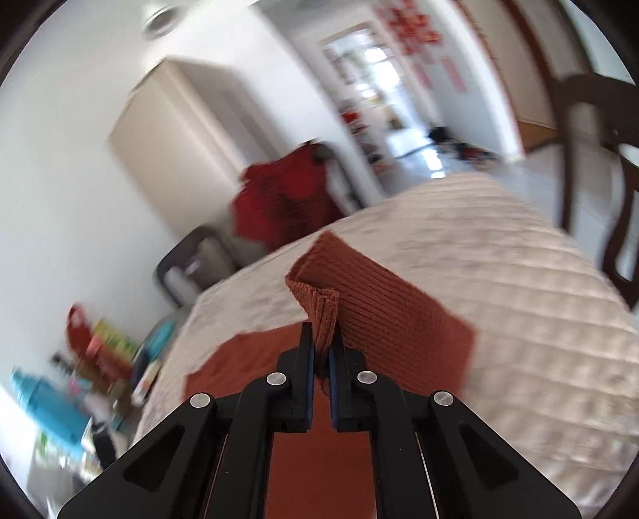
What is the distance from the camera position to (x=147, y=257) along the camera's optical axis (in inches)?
40.14

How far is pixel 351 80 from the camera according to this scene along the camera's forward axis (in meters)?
2.435

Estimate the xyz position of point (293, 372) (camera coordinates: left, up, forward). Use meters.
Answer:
(0.009, -0.038, 0.084)

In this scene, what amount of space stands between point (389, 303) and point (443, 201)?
0.352 m

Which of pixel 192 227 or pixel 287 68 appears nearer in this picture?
pixel 192 227

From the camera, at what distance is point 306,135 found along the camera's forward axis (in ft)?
5.341

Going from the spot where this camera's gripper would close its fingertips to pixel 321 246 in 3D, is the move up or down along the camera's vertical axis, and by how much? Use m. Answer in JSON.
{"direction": "up", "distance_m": 0.048}

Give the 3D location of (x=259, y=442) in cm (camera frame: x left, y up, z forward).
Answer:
(1.5, -4.5, 5.0)

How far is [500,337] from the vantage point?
17.5 cm

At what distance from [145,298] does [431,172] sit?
2570mm

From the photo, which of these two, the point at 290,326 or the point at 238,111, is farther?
the point at 238,111

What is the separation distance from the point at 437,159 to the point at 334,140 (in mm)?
1419

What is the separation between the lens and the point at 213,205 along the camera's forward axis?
110.4 centimetres

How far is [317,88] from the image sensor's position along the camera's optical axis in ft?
4.604

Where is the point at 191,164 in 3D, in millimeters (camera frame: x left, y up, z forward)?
(606, 497, 989)

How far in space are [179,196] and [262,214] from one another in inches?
24.20

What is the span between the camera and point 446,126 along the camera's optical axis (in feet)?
8.087

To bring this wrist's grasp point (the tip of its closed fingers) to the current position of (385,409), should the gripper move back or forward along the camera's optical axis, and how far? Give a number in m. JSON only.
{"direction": "back", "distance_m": 0.067}

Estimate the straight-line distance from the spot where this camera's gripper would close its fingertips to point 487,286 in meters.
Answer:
0.208

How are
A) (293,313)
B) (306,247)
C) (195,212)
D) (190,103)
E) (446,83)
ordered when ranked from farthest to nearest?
(446,83)
(195,212)
(190,103)
(306,247)
(293,313)

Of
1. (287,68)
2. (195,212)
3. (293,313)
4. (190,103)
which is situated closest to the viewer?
(293,313)

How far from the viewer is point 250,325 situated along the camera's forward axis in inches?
17.35

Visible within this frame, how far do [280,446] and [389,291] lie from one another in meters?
0.206

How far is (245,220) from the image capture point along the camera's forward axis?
86.9 centimetres

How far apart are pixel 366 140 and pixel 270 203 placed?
2.490 metres

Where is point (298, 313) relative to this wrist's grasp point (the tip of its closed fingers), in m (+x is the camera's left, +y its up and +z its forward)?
(0.032, -0.036, 0.254)

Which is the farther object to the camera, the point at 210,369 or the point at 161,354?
the point at 161,354
